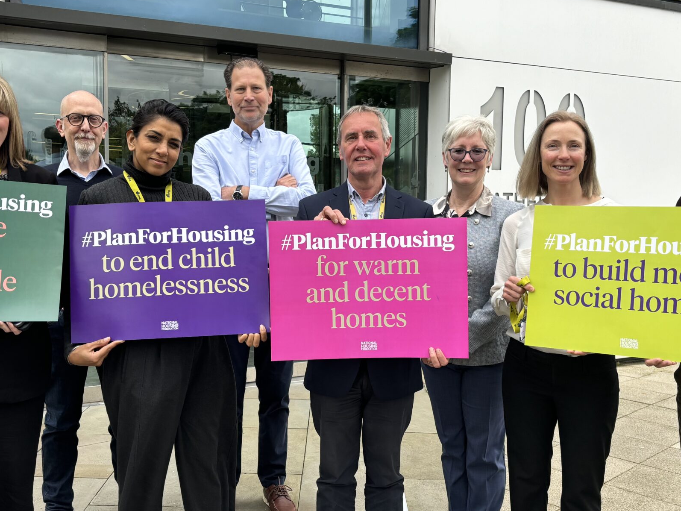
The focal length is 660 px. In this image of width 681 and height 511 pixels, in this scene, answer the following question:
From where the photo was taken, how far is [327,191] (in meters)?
3.04

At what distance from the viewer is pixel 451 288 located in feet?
9.40

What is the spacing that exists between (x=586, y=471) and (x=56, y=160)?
3.49 m

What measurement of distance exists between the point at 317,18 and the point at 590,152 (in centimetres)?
466

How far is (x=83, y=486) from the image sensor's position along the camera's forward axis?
171 inches

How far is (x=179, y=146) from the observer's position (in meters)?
2.86

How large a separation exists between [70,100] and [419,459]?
340 cm

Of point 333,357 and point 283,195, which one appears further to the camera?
point 283,195

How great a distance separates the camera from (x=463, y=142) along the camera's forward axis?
3050 mm

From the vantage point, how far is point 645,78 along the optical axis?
799 centimetres

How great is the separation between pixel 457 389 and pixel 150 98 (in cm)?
444

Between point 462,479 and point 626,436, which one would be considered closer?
point 462,479

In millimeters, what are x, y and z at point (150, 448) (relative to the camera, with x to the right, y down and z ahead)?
(-793, 807, 2754)

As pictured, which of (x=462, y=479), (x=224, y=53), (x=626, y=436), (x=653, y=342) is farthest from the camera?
(x=224, y=53)

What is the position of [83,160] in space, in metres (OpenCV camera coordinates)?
(-1.40, -0.52, 3.63)

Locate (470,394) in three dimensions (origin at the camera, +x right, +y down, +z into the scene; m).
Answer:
(0.63, 0.67, 3.20)

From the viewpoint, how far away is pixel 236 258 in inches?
113

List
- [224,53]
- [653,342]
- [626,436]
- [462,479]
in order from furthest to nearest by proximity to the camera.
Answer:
1. [224,53]
2. [626,436]
3. [462,479]
4. [653,342]

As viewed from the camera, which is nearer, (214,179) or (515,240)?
(515,240)

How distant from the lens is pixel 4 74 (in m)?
5.70

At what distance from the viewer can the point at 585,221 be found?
2.63 metres

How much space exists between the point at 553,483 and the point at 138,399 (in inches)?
115

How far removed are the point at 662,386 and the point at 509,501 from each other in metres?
3.84
